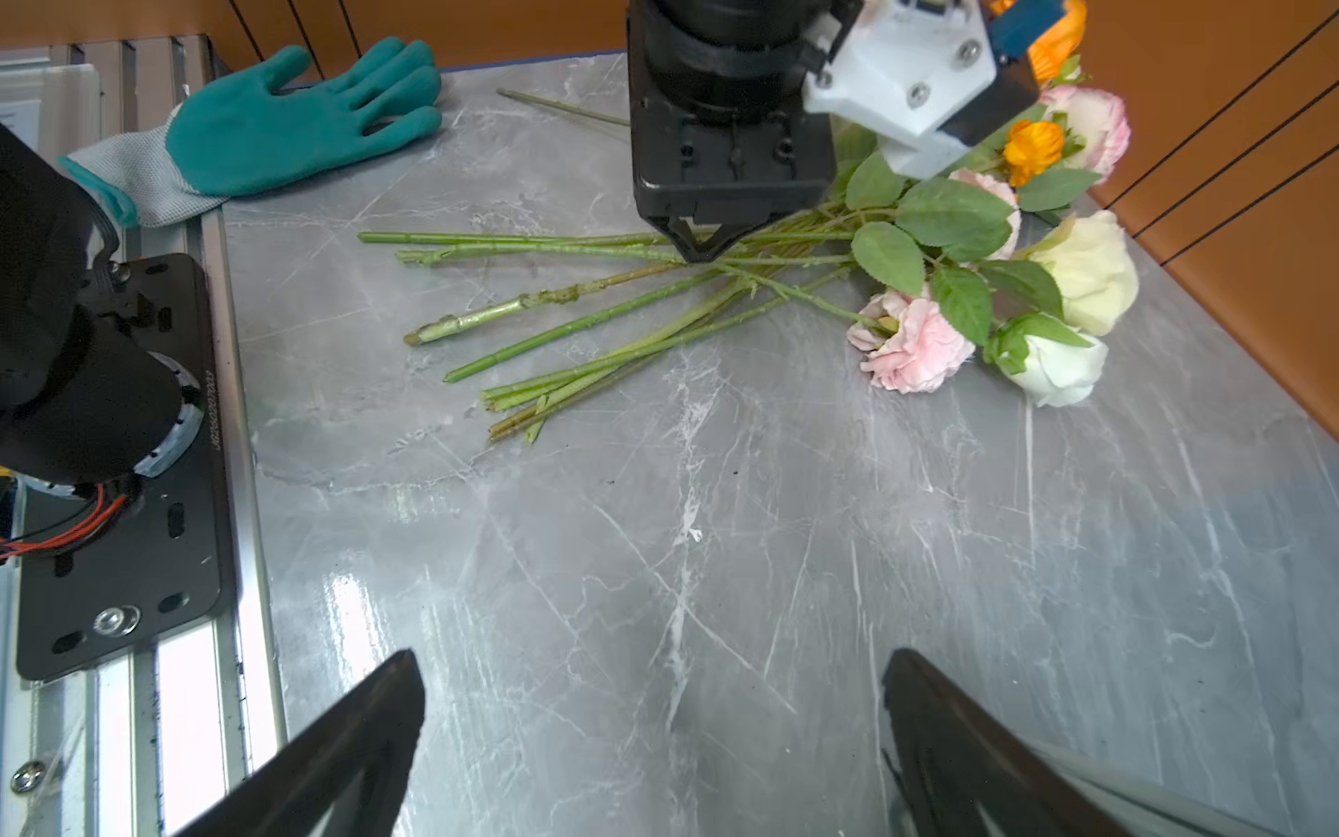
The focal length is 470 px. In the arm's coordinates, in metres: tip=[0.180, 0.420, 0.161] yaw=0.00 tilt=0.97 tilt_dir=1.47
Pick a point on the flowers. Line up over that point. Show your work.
Flowers: at (888, 256)
Spot straight below the gripper: (611, 680)
Gap right in the picture ≈ 0.160 m
Gap up in the picture ≈ 0.221 m
Picture right, in the arm's axes = (cos(yaw), sin(yaw)) = (cos(0.00), sin(0.00)) = (1.000, 0.000)
Picture up, in the arm's axes = (-sin(yaw), cos(yaw)) = (0.000, 1.000)
Move = gap right × picture right + gap up × picture up = 0.160 × (1.000, 0.000) + 0.221 × (0.000, 1.000) = (0.160, 0.221) m
Target = tip + move = (0.180, 0.420) + (0.160, 0.221) = (0.340, 0.641) m
Distance to move = √(0.160² + 0.221²) = 0.273 m
Lined up before moving (within 0.02 m)? 0.273 ≥ 0.02, so no
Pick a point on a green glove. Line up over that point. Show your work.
Green glove: at (289, 123)
Spot straight below the gripper: (611, 680)
Gap right in the picture ≈ -0.239 m
Gap up in the picture ≈ 0.311 m
Picture right, in the arm's axes = (cos(yaw), sin(yaw)) = (cos(0.00), sin(0.00)) = (1.000, 0.000)
Picture up, in the arm's axes = (-sin(yaw), cos(yaw)) = (0.000, 1.000)
Move = gap right × picture right + gap up × picture up = -0.239 × (1.000, 0.000) + 0.311 × (0.000, 1.000) = (-0.239, 0.311) m
Target = tip + move = (0.180, 0.420) + (-0.239, 0.311) = (-0.059, 0.731) m
Distance to move = √((-0.239)² + 0.311²) = 0.392 m
Lined up before moving (within 0.02 m)? 0.392 ≥ 0.02, so no
